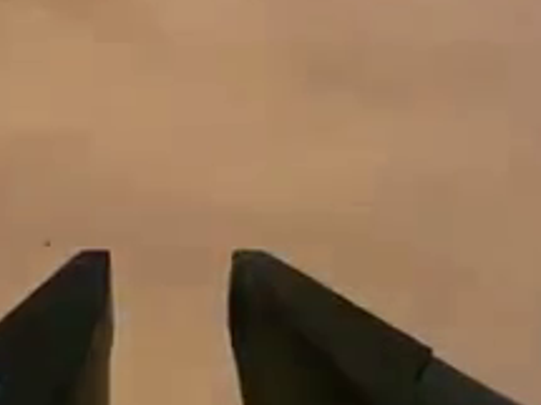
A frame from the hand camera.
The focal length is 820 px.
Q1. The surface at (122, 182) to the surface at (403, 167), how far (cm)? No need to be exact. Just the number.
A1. 7

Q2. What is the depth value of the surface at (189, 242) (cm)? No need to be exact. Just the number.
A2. 20

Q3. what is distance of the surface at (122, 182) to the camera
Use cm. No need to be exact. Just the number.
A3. 20

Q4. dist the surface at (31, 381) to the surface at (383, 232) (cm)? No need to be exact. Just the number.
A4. 16

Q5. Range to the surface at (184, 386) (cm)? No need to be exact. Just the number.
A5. 20

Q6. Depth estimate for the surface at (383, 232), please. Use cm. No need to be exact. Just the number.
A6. 22

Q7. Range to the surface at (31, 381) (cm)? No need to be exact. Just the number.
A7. 7

